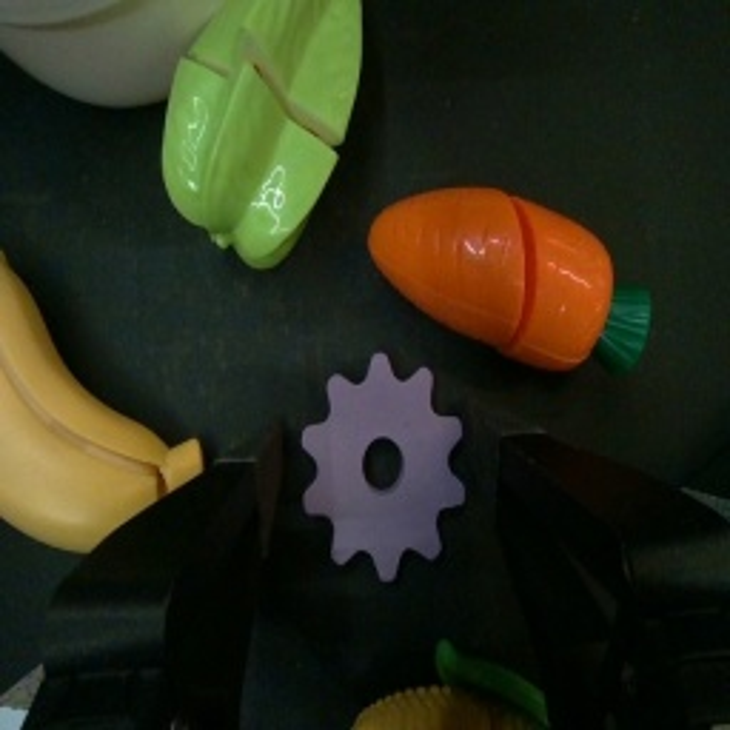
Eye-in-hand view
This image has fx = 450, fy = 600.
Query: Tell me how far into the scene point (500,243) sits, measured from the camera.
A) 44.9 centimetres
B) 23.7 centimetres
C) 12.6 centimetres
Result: C
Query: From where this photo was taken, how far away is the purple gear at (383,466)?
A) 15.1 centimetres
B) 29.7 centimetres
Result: A
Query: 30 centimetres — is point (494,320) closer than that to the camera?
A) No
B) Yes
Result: B
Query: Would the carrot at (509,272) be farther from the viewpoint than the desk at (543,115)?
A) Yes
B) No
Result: B
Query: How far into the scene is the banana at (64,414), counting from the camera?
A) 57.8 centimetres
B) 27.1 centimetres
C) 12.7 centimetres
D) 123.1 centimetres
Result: C
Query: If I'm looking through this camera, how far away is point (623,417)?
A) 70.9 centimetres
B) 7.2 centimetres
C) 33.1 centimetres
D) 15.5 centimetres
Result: D
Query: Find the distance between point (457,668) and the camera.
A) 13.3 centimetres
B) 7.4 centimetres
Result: A
